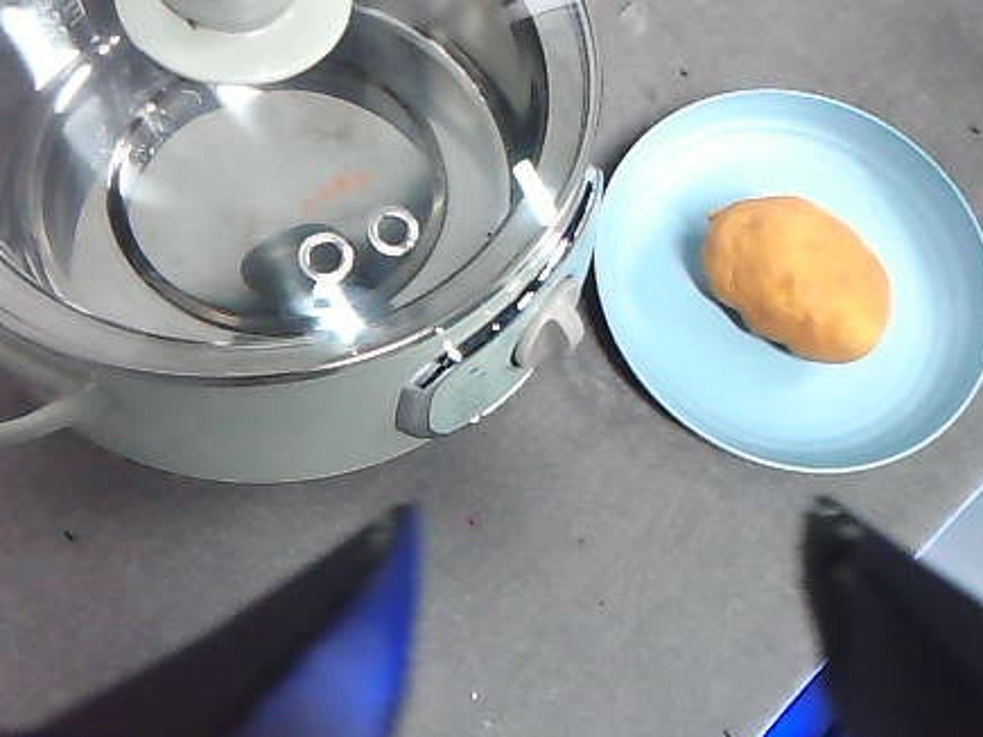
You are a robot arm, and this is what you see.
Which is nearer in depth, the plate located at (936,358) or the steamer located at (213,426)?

the steamer

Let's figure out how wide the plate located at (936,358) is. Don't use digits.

twenty centimetres

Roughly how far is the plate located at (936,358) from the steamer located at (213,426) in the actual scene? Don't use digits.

thirty-three centimetres

